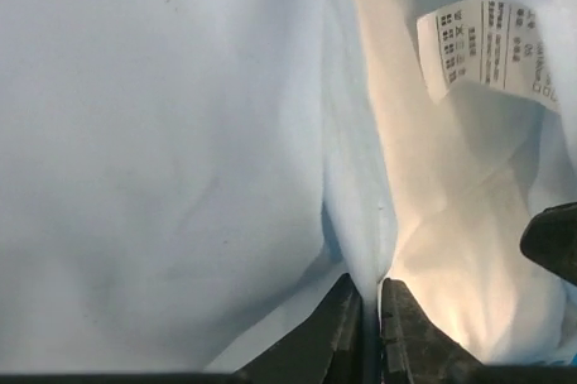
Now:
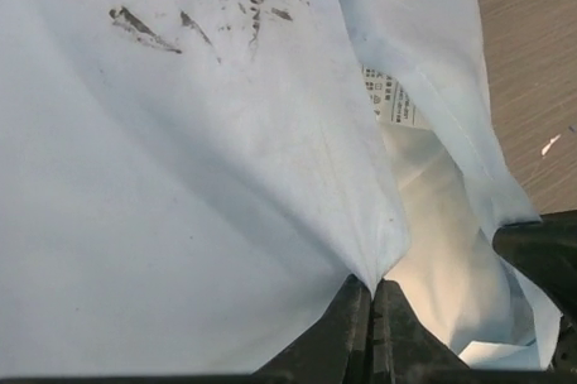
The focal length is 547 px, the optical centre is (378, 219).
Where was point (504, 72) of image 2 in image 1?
hidden
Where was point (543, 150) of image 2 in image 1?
out of view
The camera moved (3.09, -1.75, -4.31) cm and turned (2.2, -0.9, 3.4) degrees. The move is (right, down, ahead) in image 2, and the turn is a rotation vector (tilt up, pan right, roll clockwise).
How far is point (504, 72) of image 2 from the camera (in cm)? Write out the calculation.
Match in image 1: hidden, so can't triangulate
Depth by eye ≈ 46.5 cm
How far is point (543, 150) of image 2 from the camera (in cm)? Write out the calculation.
Match in image 1: out of view, so can't triangulate
Depth by eye ≈ 48.7 cm
